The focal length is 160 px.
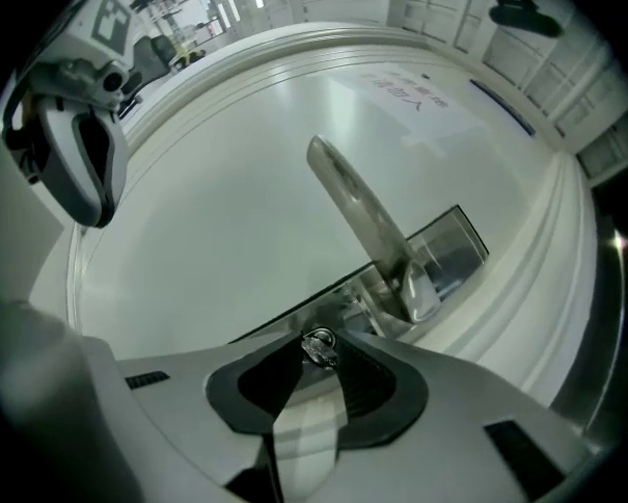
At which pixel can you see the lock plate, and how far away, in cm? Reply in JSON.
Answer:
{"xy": [454, 243], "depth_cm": 12.8}

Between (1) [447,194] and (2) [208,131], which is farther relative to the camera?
(2) [208,131]

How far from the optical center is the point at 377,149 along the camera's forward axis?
17.2 cm

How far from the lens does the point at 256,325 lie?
14.4 centimetres

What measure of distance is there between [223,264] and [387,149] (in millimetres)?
245

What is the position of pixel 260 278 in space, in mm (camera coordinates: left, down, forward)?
(55, 27, 155)

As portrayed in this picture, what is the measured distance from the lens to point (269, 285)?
15.2 cm

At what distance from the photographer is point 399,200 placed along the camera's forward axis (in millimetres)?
152

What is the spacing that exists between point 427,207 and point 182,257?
0.307 m

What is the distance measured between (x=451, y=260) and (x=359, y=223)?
117 mm

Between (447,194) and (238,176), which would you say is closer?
(447,194)

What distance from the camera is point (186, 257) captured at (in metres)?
0.176

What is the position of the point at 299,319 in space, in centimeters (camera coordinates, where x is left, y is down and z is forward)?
(1.3, 6.1, 13.4)

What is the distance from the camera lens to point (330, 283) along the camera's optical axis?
0.470ft

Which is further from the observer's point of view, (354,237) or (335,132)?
(335,132)

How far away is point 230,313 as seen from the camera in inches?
5.93

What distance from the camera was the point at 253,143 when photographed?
0.204m

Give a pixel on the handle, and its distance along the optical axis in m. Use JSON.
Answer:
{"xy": [365, 222], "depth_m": 0.086}
